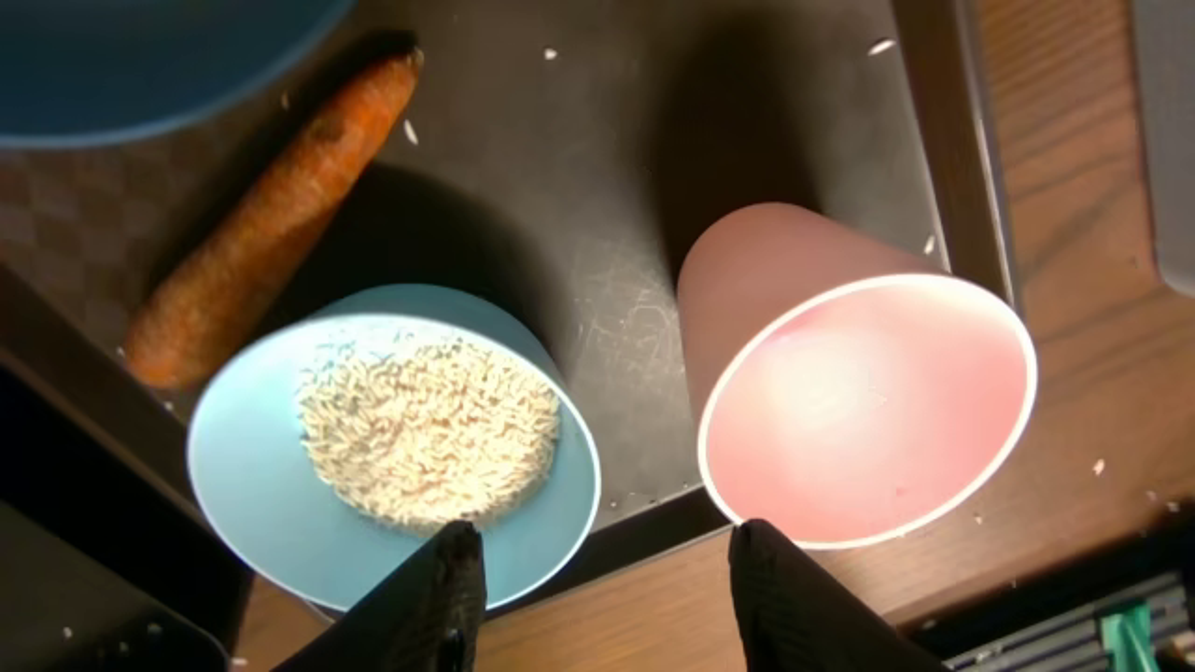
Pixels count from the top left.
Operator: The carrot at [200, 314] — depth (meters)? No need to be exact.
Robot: 0.17 m from the camera.
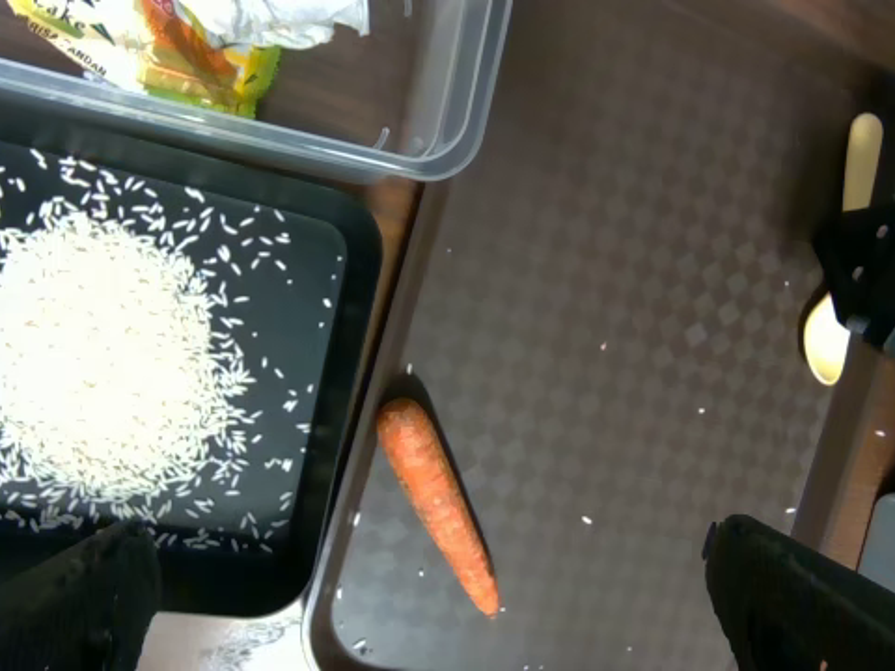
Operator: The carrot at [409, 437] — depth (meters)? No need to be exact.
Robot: 0.29 m from the camera.
